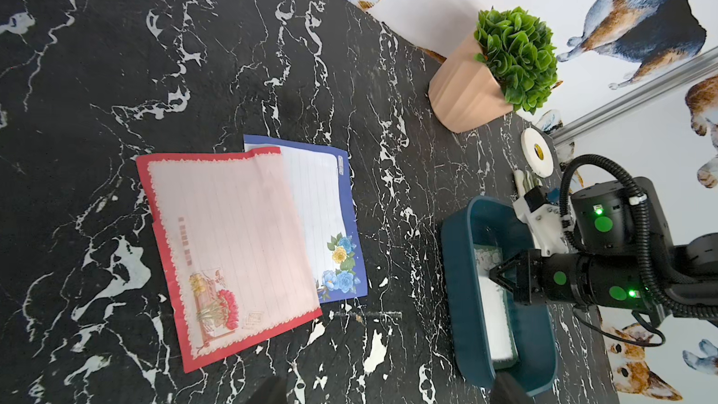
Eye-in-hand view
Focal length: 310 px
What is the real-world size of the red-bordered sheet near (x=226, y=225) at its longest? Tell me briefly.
I make the red-bordered sheet near (x=226, y=225) about 16.5 cm.
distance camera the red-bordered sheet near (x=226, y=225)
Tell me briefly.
That's 27.2 cm.
